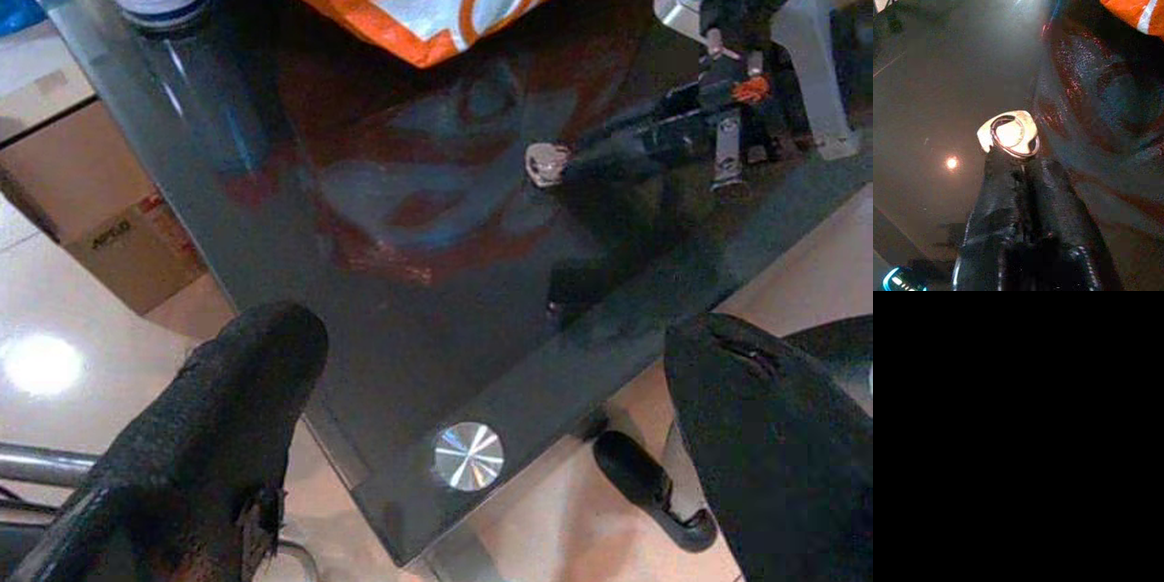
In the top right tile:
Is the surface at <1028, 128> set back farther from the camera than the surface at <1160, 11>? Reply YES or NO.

NO

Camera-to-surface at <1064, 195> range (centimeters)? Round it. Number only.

7

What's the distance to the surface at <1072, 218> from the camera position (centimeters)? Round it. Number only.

6

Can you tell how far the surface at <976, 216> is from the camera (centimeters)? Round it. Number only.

6

